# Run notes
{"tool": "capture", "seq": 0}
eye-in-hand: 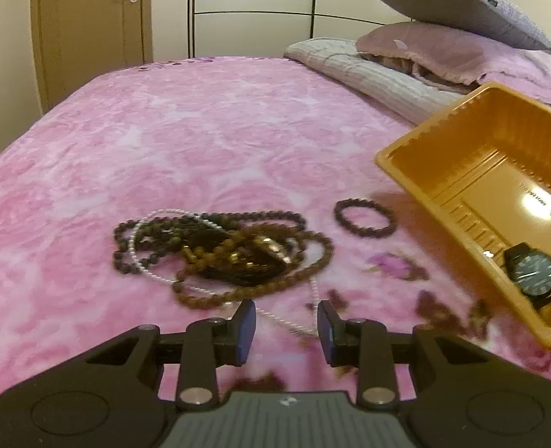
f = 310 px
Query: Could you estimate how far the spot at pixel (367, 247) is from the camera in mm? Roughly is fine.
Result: Looks like 251 millimeters.
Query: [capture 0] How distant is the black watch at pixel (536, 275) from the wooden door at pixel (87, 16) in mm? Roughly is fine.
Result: Close to 2439 millimeters.
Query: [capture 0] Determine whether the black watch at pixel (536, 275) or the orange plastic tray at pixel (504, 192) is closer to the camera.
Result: The black watch is closer to the camera.
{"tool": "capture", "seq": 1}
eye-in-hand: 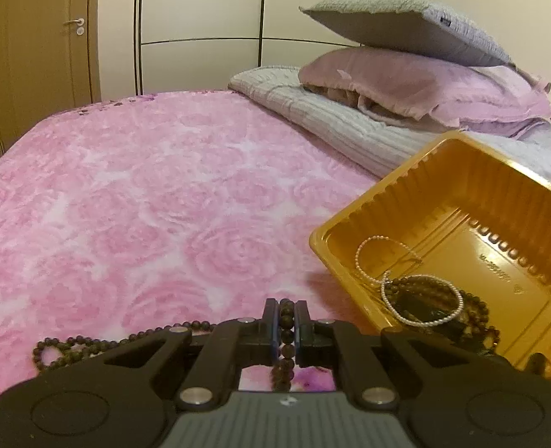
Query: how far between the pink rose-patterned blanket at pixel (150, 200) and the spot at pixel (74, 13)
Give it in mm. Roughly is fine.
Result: ~1966 millimeters
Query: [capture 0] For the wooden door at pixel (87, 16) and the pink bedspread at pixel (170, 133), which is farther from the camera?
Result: It's the wooden door.
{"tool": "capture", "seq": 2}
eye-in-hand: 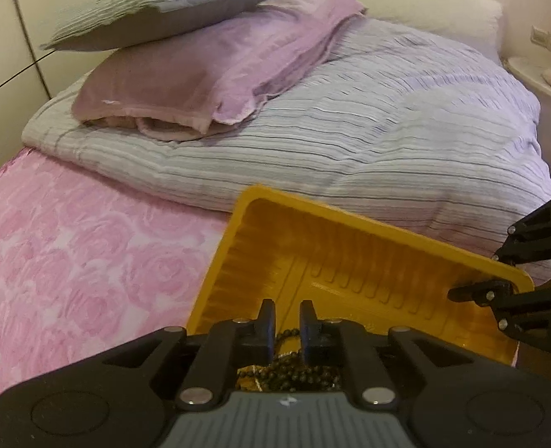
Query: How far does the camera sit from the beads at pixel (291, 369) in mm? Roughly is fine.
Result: Roughly 262 millimeters.
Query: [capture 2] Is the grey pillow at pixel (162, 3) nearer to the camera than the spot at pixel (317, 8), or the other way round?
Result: That would be the grey pillow at pixel (162, 3).
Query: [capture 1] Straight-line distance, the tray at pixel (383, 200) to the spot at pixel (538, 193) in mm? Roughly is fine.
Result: Just about 157 millimeters.
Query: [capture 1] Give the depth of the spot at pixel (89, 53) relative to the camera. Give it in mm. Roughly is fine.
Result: Around 1538 millimeters.
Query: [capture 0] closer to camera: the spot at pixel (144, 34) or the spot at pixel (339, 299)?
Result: The spot at pixel (339, 299).
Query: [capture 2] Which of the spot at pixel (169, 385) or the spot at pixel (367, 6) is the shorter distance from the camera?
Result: The spot at pixel (169, 385) is closer.
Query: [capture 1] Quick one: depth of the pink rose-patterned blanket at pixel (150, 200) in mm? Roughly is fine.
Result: Its depth is about 428 millimeters.
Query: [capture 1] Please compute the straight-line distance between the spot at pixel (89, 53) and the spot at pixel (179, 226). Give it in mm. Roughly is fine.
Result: I'd say 1956 millimeters.
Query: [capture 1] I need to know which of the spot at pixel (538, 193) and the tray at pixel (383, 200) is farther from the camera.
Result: The tray at pixel (383, 200) sits farther back.
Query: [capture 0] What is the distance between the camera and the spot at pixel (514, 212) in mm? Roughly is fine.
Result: Around 250 millimeters.
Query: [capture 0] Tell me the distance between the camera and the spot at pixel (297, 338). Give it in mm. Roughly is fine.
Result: 172 millimeters.
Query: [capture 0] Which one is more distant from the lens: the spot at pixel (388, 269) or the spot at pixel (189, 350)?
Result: The farther one is the spot at pixel (388, 269).
